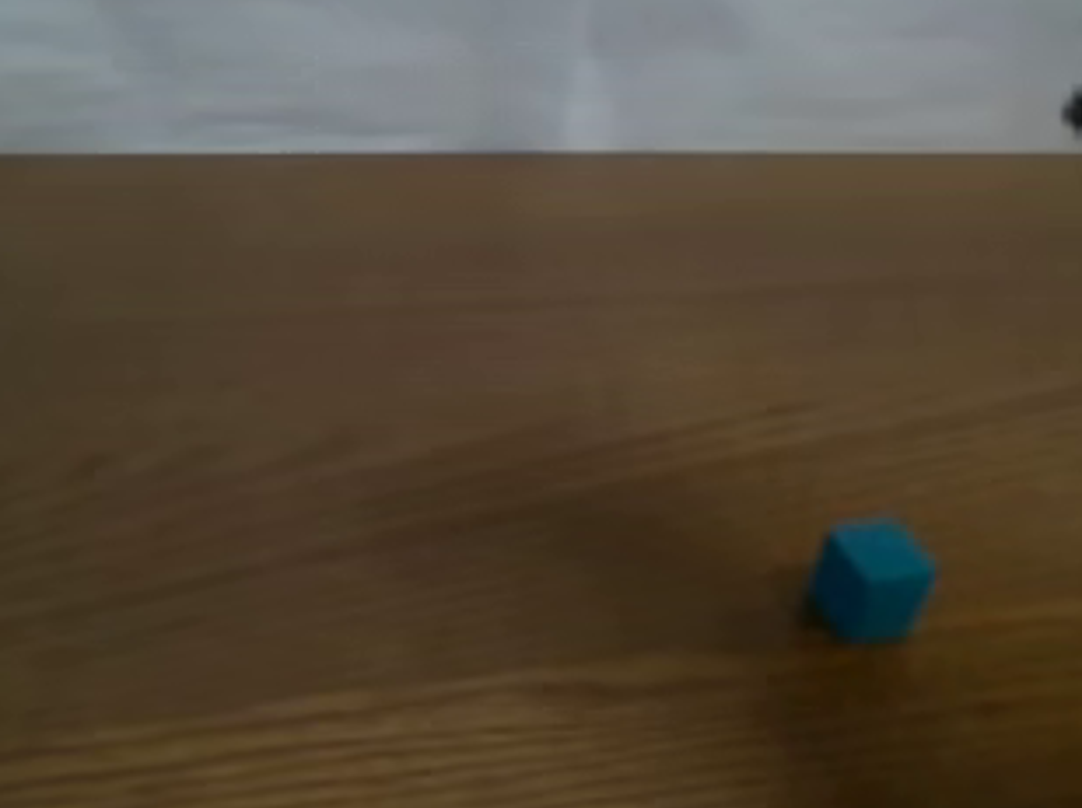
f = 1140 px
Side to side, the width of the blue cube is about 3.9 centimeters.
